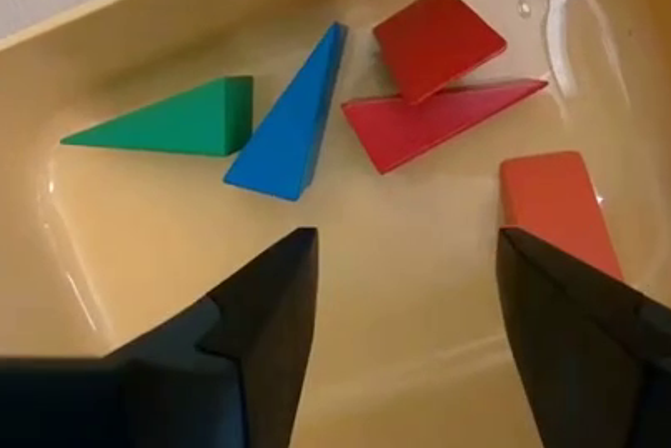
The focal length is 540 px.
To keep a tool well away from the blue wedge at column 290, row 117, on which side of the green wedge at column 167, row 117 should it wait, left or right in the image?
Left
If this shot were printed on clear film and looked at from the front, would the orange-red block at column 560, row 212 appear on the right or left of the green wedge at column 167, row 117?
Right
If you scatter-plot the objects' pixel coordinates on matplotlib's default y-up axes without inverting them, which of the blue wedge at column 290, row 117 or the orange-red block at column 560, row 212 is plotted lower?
The blue wedge
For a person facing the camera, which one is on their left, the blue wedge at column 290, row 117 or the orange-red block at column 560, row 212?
The orange-red block
